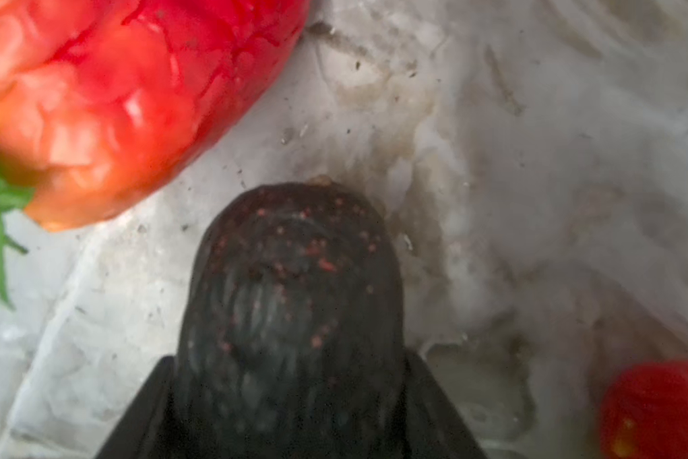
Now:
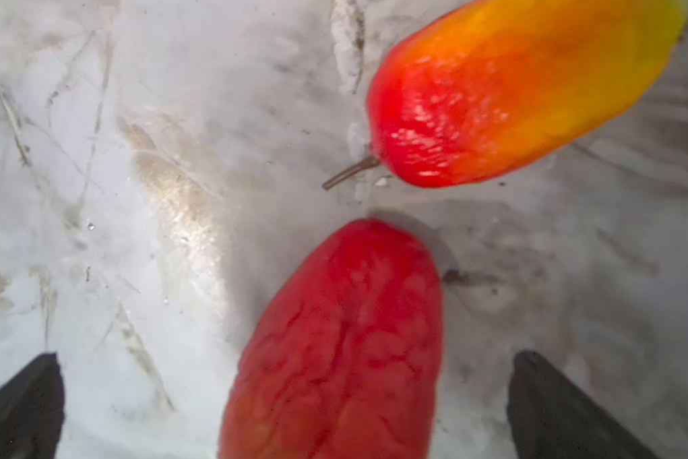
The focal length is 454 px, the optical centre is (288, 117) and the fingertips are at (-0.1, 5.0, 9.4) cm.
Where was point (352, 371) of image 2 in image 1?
out of view
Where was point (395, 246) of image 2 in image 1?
out of view
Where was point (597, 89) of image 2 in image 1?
out of view
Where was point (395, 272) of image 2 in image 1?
out of view
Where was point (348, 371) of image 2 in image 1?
out of view
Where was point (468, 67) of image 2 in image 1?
out of view
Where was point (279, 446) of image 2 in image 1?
[18, 19]
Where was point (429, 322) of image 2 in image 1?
[277, 28]
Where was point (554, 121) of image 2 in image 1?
out of view
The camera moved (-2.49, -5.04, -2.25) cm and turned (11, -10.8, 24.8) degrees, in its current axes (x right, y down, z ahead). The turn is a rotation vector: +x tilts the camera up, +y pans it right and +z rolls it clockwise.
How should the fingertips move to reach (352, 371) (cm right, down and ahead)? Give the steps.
Same point in image 1: out of view, so can't triangulate
Depth ≈ 10.3 cm
Right of the camera ≈ 1.5 cm
Down from the camera ≈ 5.4 cm
Offset = (right, down, depth) - fingertips = (1.5, 5.4, 10.3) - (-0.1, 5.0, 9.4) = (1.6, 0.4, 0.9) cm
If I closed now, would that point be between the fingertips? maybe
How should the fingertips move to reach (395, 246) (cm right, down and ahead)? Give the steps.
Same point in image 1: out of view, so can't triangulate
Depth ≈ 12.4 cm
Right of the camera ≈ 2.9 cm
Down from the camera ≈ 3.3 cm
Offset = (right, down, depth) - fingertips = (2.9, 3.3, 12.4) - (-0.1, 5.0, 9.4) = (3.0, -1.7, 3.0) cm
If I closed now, would that point be between the fingertips? no
